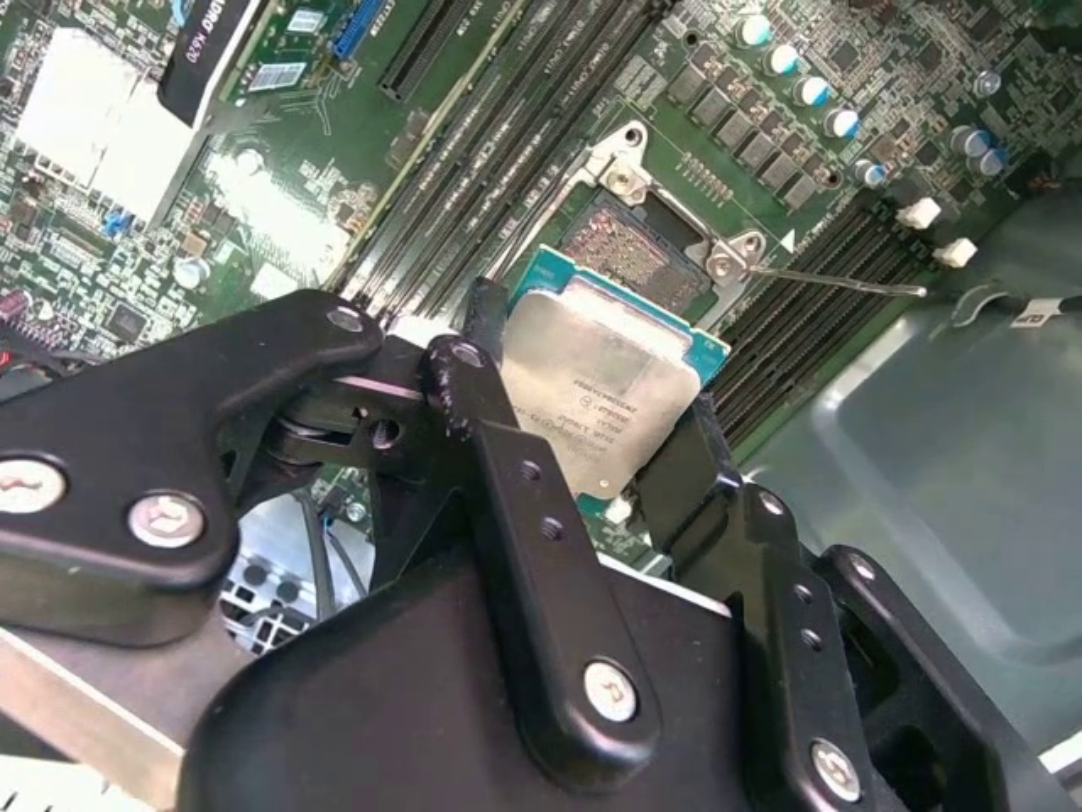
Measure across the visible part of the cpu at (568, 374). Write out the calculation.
True size ≈ 4.1 cm
Opposite edges: (502, 336), (669, 432)
Apparent size = √((669 - 502)² + (432 - 336)²) = 193 px
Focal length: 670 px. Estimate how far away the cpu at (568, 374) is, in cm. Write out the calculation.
Distance = focal length × true size / apparent size = 670 × 4.1 / 193 = 14.2 cm
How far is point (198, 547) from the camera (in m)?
0.06
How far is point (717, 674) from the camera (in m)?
0.08
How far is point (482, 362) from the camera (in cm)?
11.2
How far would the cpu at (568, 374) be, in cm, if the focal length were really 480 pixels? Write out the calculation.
Distance = focal length × true size / apparent size = 480 × 4.1 / 193 = 10.2 cm
